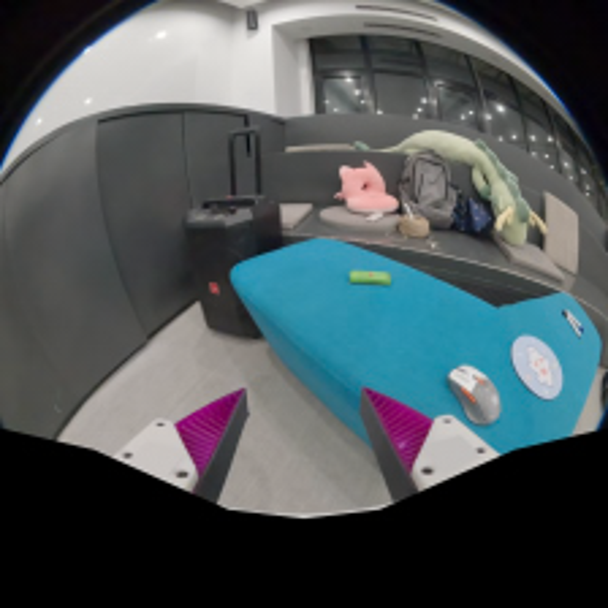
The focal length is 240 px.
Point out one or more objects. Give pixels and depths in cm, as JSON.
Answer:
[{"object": "mouse", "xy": [479, 394], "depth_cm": 26.3}, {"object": "teal bench", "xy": [381, 321], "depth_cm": 48.7}, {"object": "pink soft toy", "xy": [359, 188], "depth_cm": 119.8}, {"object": "grey partition wall", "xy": [123, 204], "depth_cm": 72.9}, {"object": "black wheeled suitcase", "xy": [226, 264], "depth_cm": 82.6}]

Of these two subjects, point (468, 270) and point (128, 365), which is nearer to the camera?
point (468, 270)

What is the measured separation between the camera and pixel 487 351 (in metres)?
0.375

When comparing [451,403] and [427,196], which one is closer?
[451,403]

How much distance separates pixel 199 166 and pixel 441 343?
1.360 m

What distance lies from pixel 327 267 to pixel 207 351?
0.670 metres

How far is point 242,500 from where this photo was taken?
1.594ft

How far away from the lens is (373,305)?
0.536 m

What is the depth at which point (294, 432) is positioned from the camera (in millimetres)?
700

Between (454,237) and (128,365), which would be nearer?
(128,365)

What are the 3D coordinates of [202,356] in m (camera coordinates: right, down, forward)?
(-0.457, 0.240, 0.975)

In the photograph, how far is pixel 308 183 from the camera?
140.9 centimetres

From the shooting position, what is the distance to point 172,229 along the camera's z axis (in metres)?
1.037

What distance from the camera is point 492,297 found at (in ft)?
2.510

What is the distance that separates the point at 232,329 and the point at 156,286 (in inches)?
18.36

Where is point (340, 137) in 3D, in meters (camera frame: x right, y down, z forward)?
(0.296, -1.356, 1.575)

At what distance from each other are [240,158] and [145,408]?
1553 millimetres

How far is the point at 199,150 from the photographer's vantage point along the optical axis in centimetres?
101.5
